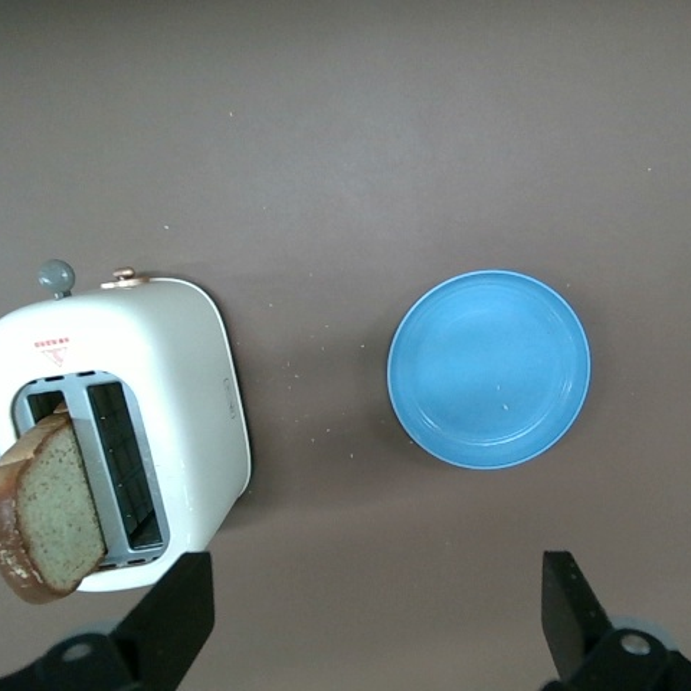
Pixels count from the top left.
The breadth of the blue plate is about 20.0 cm.
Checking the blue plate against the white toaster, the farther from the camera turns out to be the blue plate.
